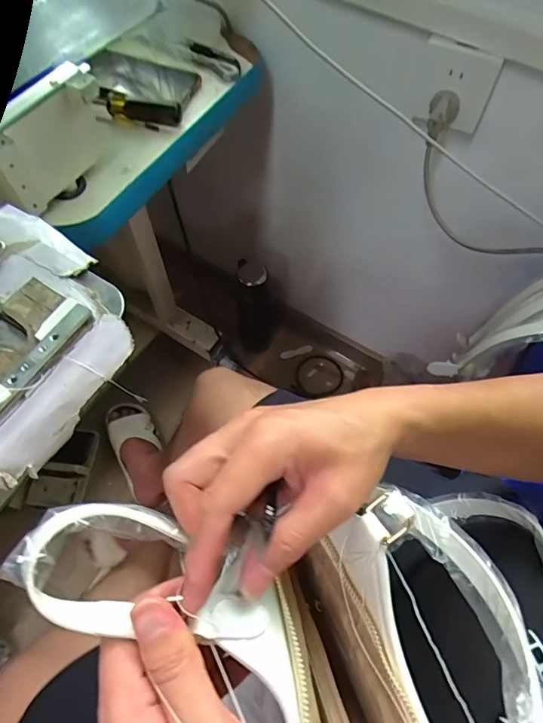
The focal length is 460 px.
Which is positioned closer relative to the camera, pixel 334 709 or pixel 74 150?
pixel 334 709

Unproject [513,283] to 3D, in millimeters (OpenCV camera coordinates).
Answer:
(362, -117, 685)

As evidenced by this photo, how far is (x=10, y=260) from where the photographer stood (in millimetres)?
336

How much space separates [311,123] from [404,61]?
16.8cm

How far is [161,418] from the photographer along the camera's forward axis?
3.774 feet

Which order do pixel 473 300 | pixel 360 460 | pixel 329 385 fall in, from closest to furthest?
pixel 360 460
pixel 473 300
pixel 329 385

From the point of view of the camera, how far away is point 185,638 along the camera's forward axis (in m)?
0.212

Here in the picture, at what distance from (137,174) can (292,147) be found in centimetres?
31.6

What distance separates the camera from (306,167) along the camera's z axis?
76.8 cm

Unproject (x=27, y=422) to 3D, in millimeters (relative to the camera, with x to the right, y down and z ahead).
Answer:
(-151, 38, 283)

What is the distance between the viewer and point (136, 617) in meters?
0.207

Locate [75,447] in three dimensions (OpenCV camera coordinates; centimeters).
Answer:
(-45.4, 19.9, 105.6)

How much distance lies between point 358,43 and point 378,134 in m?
0.105

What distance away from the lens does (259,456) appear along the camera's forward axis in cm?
23.4

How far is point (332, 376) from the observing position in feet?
3.906

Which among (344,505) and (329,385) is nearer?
(344,505)

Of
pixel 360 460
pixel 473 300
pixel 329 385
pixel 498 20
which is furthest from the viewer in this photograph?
pixel 329 385

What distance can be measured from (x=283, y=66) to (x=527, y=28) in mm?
296

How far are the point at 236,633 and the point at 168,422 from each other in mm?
958

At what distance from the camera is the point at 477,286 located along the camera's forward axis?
740 millimetres

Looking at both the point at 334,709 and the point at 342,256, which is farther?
the point at 342,256

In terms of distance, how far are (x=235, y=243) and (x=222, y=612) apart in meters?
0.917

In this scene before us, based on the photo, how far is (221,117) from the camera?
647mm
